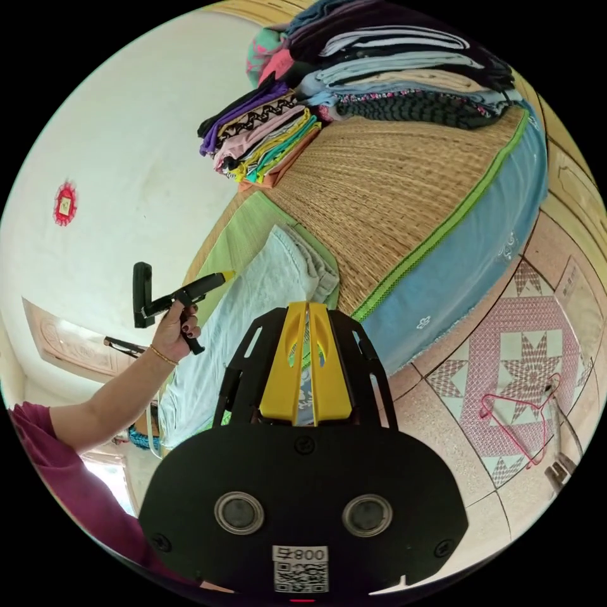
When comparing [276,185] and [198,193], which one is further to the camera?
[198,193]

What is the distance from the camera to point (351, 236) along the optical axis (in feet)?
0.871

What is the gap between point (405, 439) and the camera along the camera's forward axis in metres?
0.044

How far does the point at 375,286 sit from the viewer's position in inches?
8.40

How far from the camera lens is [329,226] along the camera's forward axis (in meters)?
0.313

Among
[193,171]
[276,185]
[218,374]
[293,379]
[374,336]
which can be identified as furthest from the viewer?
[193,171]

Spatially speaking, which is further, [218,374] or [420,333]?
[218,374]

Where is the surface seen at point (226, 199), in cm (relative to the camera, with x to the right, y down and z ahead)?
(-54.1, -73.7, 100.2)

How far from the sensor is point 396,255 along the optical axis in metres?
0.202

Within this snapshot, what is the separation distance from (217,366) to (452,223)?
22.34 inches

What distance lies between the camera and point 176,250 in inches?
42.22

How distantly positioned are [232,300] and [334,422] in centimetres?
47.8

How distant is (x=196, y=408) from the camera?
0.452 m

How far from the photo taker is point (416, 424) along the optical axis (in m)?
0.603

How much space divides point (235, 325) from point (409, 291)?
0.386 meters

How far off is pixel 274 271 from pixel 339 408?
35.0 cm

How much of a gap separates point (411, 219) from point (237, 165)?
628 mm

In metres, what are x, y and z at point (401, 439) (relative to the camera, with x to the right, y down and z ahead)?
(0.031, 0.043, 0.044)

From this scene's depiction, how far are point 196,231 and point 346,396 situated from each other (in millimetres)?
1401

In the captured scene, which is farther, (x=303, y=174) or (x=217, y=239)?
(x=217, y=239)

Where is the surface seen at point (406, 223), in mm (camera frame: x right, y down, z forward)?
(138, -116, 204)

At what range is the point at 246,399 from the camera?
0.061 meters

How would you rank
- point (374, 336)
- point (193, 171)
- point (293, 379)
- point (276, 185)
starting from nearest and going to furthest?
1. point (293, 379)
2. point (374, 336)
3. point (276, 185)
4. point (193, 171)
